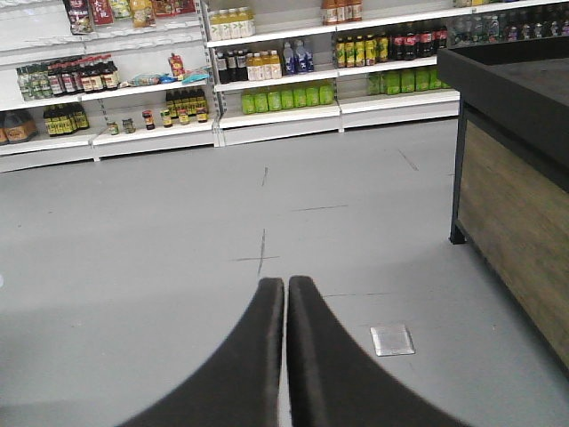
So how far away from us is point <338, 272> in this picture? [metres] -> Close to 1.72 meters.
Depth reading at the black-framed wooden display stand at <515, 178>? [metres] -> 1.23 meters.
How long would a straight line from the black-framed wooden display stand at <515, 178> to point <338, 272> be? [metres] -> It's about 0.73 meters.
